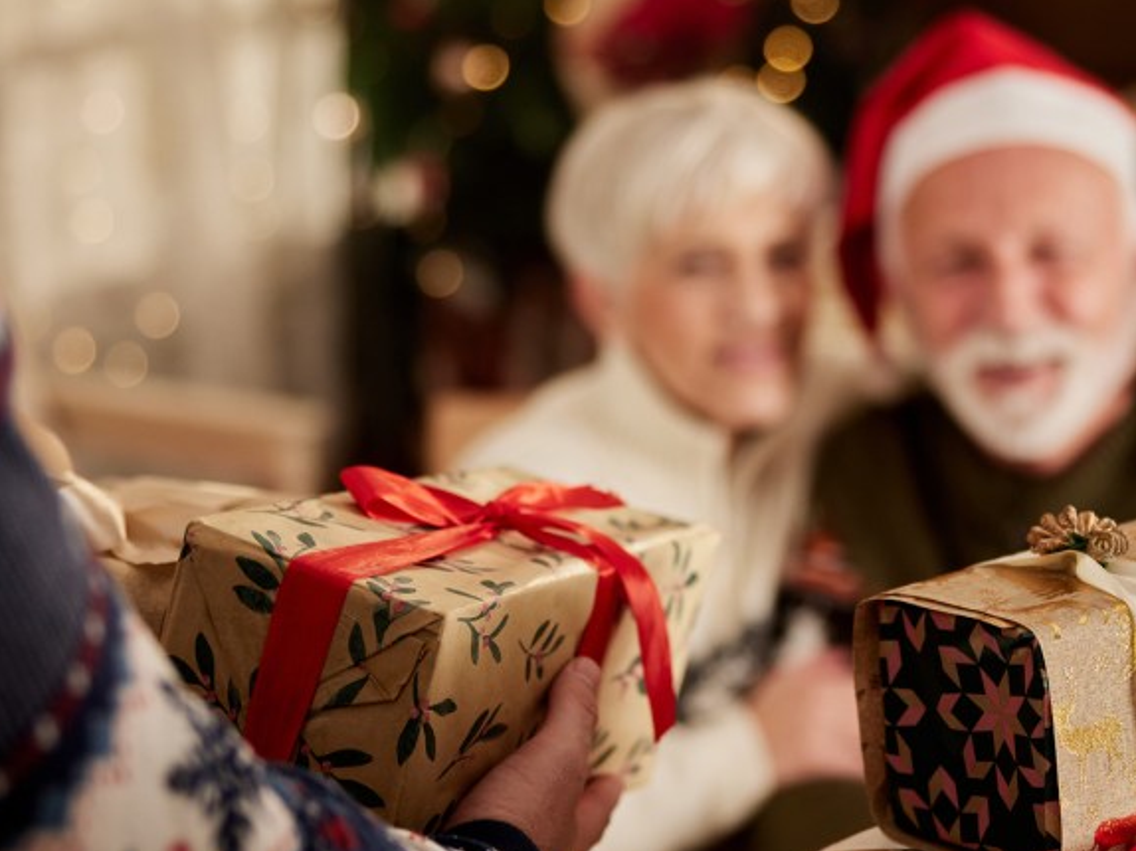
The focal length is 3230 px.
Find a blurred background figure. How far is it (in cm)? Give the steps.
Pixel: (701, 422)
Edges: (679, 88), (737, 828)
Apparent size = sqrt((737 - 679)**2 + (828 - 88)**2) = 742 px
Actual size ~ 50.2 cm
Distance from the camera = focal length * actual size / apparent size = 3230 * 50.2 / 742 = 218.5 cm
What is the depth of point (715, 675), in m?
2.092
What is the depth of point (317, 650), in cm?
124.4
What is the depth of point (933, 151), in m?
2.147
